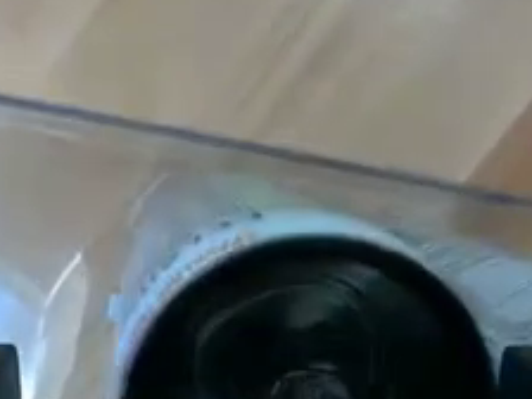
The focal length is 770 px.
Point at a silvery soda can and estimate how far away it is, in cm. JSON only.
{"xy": [307, 383], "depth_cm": 11.1}
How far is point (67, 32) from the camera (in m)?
0.247
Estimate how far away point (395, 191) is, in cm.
26.4
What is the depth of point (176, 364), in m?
0.110
